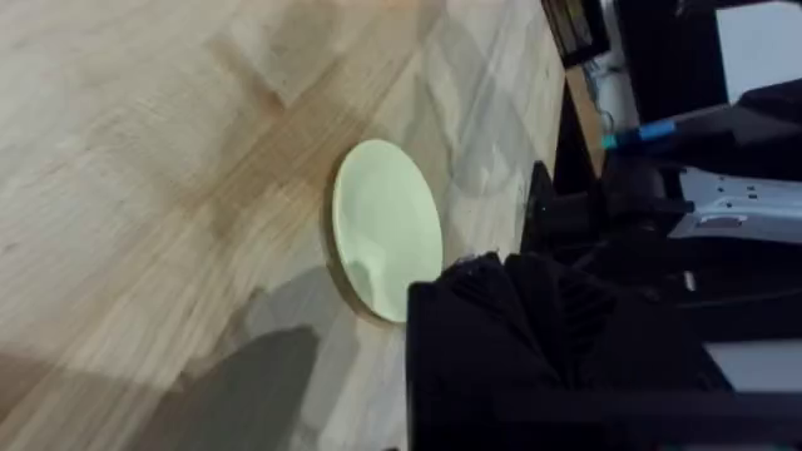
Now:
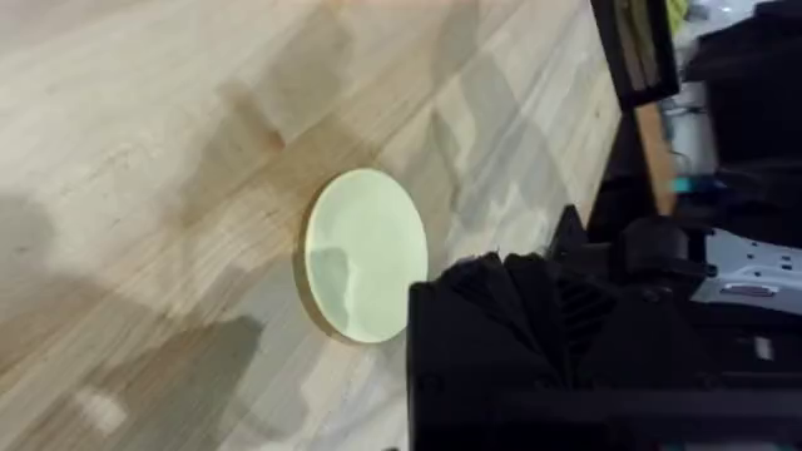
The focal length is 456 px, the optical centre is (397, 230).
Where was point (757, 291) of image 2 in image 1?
[728, 221]
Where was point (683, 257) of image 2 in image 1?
[661, 196]
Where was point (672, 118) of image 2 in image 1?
[596, 79]
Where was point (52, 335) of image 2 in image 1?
[66, 349]
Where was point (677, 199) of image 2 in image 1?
[606, 155]
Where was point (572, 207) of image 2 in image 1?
[540, 163]
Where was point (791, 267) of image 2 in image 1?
[756, 196]
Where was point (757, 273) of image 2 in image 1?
[728, 205]
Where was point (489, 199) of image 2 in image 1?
[475, 160]
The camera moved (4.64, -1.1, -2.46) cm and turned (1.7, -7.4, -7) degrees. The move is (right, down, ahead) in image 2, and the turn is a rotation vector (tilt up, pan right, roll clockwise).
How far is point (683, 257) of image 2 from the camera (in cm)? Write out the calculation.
In image 1: (661, 196)
Lens distortion: small
Without the rotation = (661, 196) rotated by (-1.7, 7.4, 7) degrees = (748, 246)
Disparity in x = 748 - 683 = 65 px
Pixels from centre = 748 - 397 = 351 px
Depth = (focal length * move right - pixels from centre * move ahead) / disparity = (456 * 4.64 - 351 * (-2.46)) / 65 = (2115.84 - (-863.46)) / 65 = 2979.3 / 65 = 45.8 cm
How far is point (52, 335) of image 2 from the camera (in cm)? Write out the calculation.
In image 1: (66, 349)
Lens distortion: small
Without the rotation = (66, 349) rotated by (-1.7, 7.4, 7) degrees = (135, 318)
Disparity in x = 135 - 52 = 83 px
Pixels from centre = 135 - 397 = -262 px
Depth = (focal length * move right - pixels from centre * move ahead) / disparity = (456 * 4.64 - (-262) * (-2.46)) / 83 = (2115.84 - 644.52) / 83 = 1471.32 / 83 = 17.7 cm
